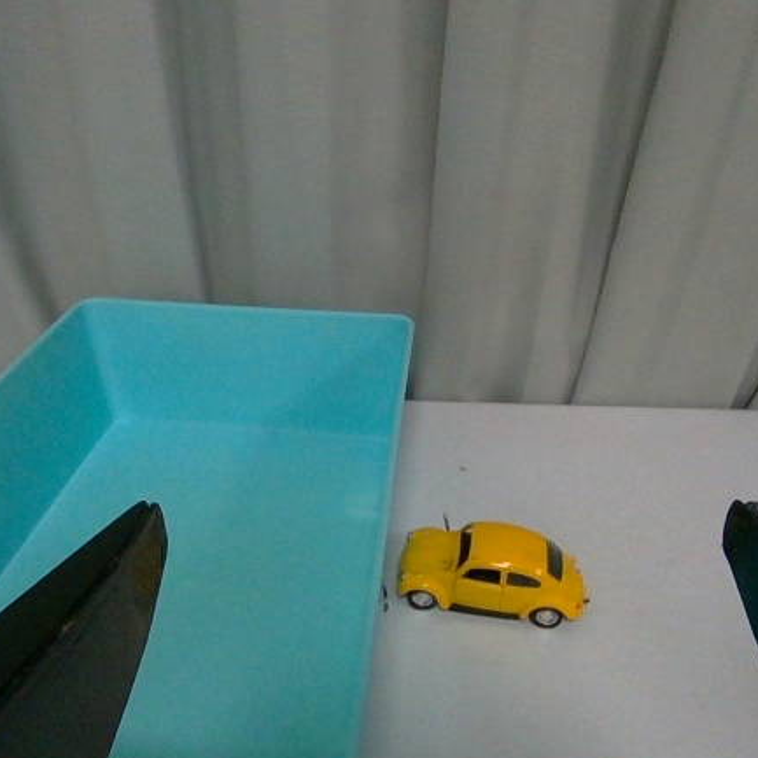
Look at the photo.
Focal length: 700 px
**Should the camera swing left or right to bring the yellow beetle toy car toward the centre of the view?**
right

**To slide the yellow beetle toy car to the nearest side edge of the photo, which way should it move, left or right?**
right

